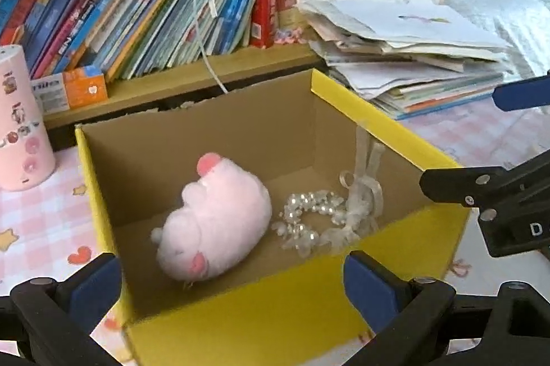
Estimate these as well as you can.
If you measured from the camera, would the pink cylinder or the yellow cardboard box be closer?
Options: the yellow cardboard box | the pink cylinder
the yellow cardboard box
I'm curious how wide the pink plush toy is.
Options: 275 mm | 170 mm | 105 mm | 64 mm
64 mm
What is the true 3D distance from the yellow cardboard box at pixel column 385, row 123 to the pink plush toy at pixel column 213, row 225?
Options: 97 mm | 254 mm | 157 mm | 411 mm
157 mm
